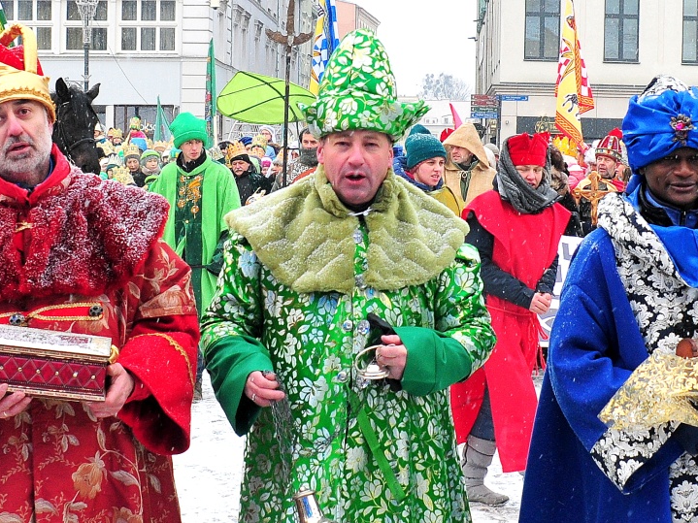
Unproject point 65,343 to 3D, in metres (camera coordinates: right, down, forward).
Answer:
(-0.66, 0.19, 2.61)

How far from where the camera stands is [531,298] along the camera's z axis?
5405 mm

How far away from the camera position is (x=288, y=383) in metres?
3.01

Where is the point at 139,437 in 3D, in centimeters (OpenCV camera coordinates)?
(-53, 45, 284)

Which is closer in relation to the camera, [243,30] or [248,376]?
[248,376]

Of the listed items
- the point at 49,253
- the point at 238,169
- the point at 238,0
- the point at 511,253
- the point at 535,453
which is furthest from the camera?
the point at 238,0

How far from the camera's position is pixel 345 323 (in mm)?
2980

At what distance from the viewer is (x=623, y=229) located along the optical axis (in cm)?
304

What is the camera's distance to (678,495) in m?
2.99

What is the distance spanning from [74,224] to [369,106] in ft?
2.73

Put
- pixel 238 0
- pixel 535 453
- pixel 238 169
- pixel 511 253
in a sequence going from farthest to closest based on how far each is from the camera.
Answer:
1. pixel 238 0
2. pixel 238 169
3. pixel 511 253
4. pixel 535 453

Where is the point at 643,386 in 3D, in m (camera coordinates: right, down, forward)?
(0.75, 0.32, 2.87)

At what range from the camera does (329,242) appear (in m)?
3.03

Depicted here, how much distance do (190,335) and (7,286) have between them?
0.50 meters

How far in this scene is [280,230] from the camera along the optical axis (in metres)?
3.08

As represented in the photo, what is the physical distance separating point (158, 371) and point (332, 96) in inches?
34.6

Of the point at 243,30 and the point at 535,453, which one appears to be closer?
the point at 535,453

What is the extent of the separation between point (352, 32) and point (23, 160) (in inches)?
36.7

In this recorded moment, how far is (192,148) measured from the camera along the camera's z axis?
26.8 feet

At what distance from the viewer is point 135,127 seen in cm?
3099

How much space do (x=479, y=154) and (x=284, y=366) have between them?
19.1ft

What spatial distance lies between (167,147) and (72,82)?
56.8 ft

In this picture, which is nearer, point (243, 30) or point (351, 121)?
point (351, 121)
